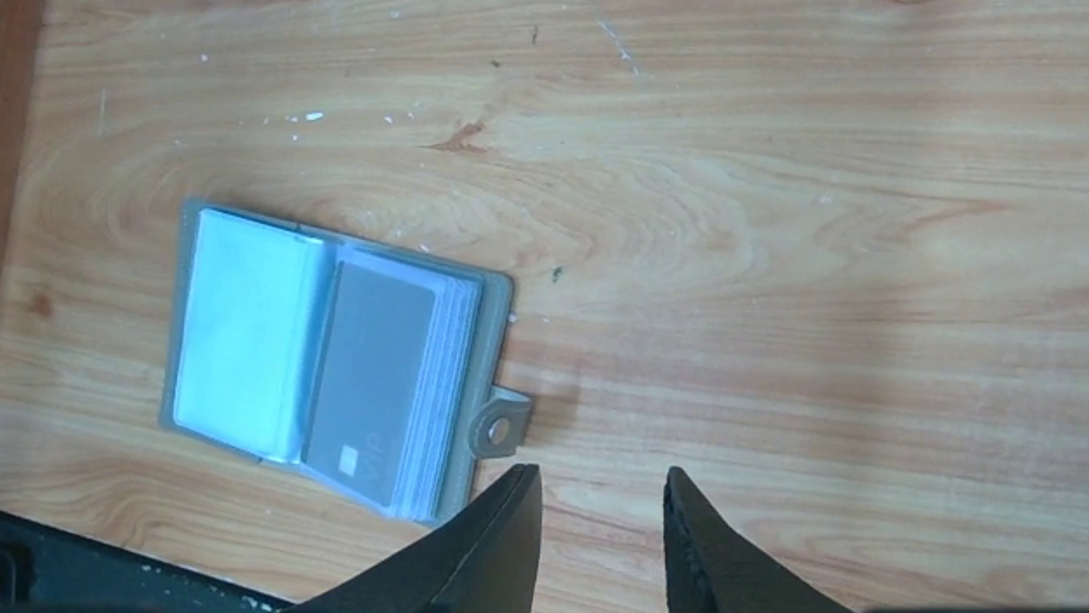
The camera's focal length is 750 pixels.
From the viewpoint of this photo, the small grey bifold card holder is 0.296 meters away.
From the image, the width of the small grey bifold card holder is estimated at 0.098 meters.
